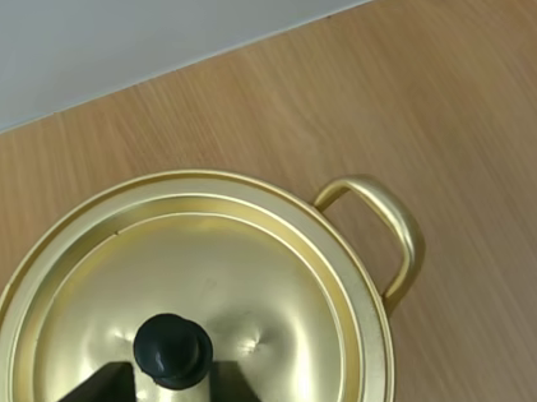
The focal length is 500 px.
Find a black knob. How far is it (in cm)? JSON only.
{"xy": [175, 350], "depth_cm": 17.7}
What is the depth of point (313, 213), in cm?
20.9
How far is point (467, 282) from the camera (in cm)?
26.2
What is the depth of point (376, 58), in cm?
31.3
